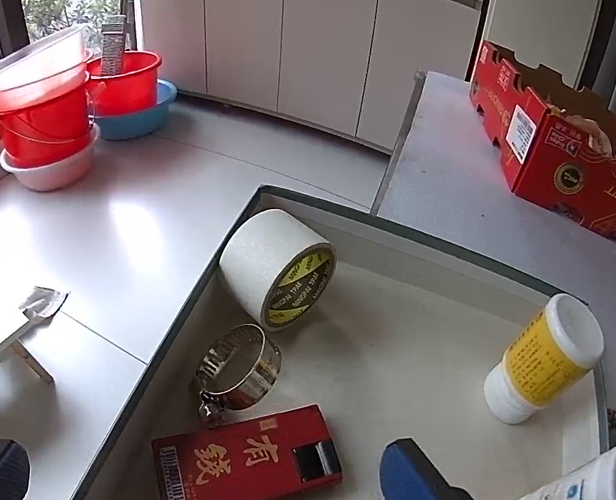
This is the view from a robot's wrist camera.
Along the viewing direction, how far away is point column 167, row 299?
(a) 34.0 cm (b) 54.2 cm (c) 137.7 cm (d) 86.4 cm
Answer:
d
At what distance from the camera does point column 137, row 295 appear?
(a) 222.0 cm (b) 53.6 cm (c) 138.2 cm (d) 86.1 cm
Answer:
d
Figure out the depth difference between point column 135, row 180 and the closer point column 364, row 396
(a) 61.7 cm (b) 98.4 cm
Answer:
b
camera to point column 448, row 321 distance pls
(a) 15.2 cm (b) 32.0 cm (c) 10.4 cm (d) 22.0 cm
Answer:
d
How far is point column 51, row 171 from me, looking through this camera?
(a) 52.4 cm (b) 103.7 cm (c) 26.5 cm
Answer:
b
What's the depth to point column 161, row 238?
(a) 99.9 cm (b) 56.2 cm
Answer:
a
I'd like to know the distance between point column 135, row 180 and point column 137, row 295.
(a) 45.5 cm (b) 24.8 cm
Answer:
a
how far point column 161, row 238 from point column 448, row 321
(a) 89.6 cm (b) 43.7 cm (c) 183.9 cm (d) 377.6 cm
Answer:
a
